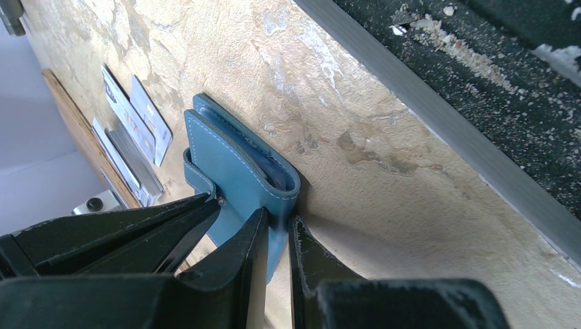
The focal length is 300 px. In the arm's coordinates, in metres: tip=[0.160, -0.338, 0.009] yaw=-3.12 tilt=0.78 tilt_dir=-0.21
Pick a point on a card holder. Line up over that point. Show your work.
Card holder: pixel (235, 168)
Spot straight below the gripper: (287, 208)
Gap right in the image ≈ -0.024 m
Gap up in the image ≈ 0.022 m
Image right, in the arm's axes = (cos(yaw), sin(yaw)) = (cos(-3.12), sin(-3.12)) = (-1.000, -0.022)
Image up, in the arm's axes = (-sin(yaw), cos(yaw)) = (0.022, -1.000)
Move = gap right × image right + gap up × image up = -0.024 × (-1.000, -0.022) + 0.022 × (0.022, -1.000) = (0.024, -0.021) m
New position = tip + move = (0.160, -0.338) + (0.024, -0.021) = (0.184, -0.359) m
Length of the move = √(0.024² + (-0.021)²) = 0.032 m
Lined up already (within 0.02 m)? 0.032 ≥ 0.02, so no
